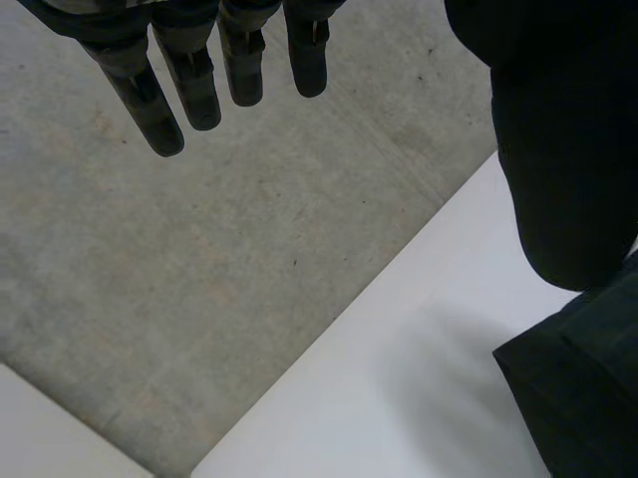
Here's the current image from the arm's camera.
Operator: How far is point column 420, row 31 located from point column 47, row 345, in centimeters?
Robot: 66.9 centimeters.
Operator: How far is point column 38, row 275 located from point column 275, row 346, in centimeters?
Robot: 33.2 centimeters.
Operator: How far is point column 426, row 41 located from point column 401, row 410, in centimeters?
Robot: 48.4 centimeters.
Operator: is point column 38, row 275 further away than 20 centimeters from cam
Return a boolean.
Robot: True
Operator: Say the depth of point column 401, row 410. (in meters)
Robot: 0.302 meters.
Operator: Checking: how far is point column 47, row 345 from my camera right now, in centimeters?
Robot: 52.7 centimeters.
